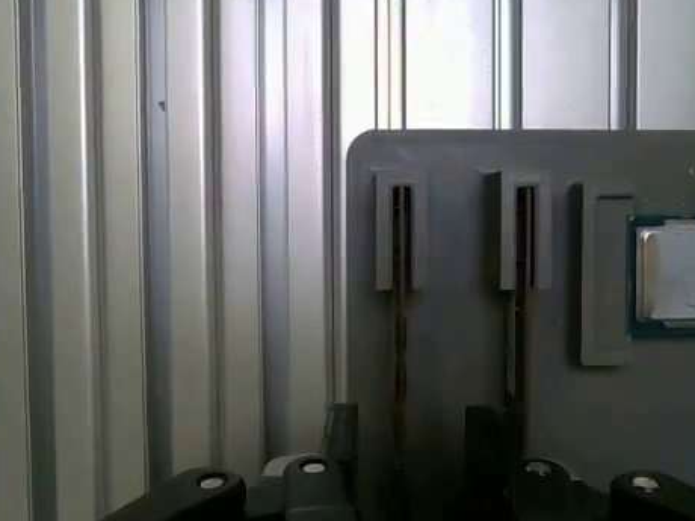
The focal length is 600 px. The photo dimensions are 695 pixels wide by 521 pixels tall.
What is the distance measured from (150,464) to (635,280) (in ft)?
0.561

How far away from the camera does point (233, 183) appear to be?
200 mm

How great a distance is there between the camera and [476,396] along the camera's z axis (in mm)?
195

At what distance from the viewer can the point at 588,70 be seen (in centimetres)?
19.4

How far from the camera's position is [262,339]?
0.203 m

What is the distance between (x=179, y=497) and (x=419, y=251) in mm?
97

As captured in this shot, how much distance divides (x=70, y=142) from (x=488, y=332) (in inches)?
5.99

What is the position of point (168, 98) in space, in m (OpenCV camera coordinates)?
(-0.059, -0.054, 0.199)

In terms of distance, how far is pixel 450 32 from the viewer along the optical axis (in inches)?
7.66

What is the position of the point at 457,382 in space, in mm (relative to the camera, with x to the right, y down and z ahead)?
(36, 40, 194)

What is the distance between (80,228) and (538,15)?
6.65 inches

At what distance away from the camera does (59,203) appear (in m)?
0.202

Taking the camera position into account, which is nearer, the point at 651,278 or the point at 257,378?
the point at 651,278

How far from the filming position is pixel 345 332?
0.199m

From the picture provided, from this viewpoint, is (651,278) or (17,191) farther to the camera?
(17,191)

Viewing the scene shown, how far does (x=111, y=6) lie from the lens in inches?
7.77

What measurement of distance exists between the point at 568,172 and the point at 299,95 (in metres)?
0.091

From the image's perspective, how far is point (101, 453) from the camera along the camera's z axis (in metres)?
0.209

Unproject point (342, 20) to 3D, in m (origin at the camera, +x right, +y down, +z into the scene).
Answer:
(-0.002, -0.080, 0.195)
